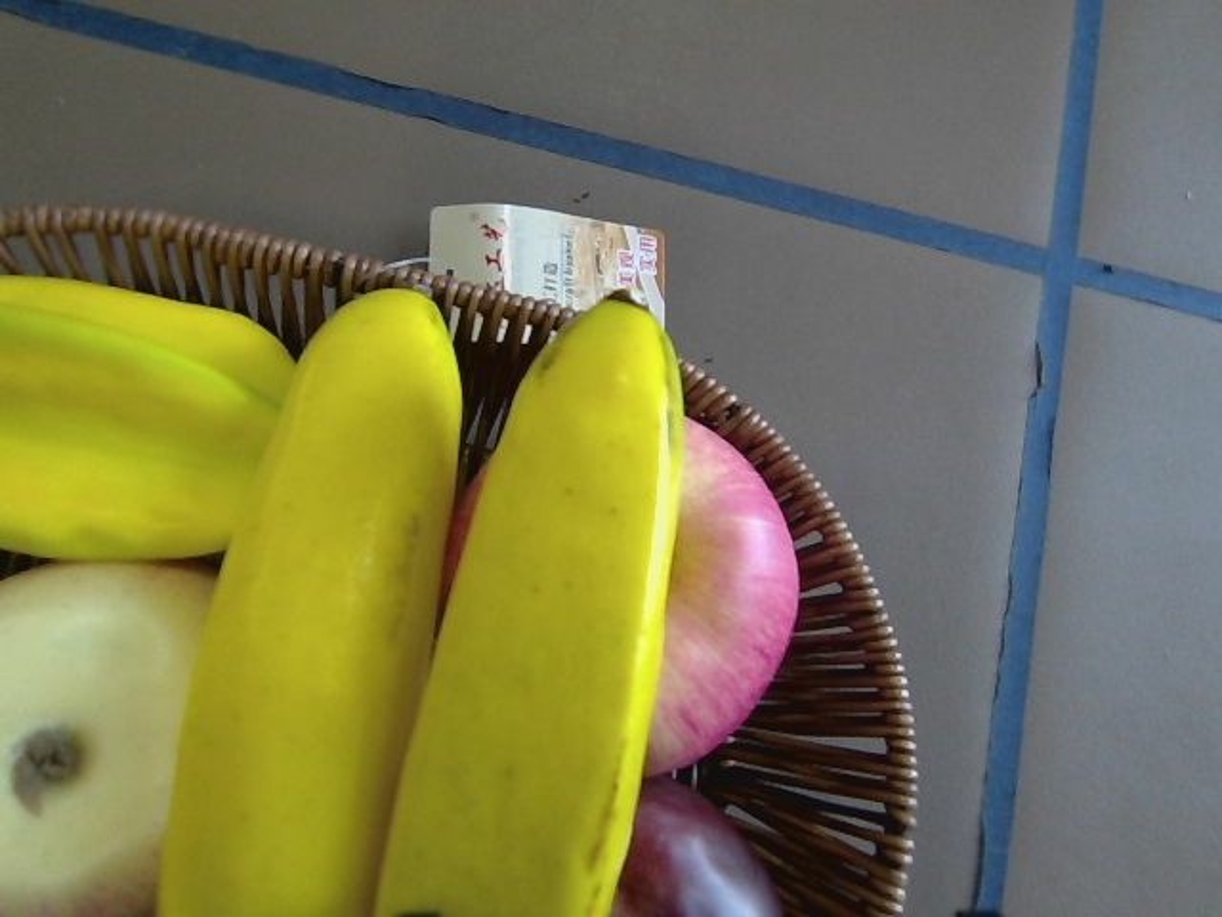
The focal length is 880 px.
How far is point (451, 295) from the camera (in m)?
0.221
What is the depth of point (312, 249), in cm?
21.9
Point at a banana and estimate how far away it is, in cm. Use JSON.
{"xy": [520, 782], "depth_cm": 11.9}
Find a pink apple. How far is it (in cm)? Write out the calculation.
Location: (732, 606)
Endpoints: (715, 745), (748, 461)
Size in the image = √((748 − 715)² + (745 − 461)²) = 286 px
Physical size ≈ 6.0 cm
Distance from the camera = focal length × physical size / size in the image = 880 × 6.0 / 286 = 18.5 cm
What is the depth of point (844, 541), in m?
0.224
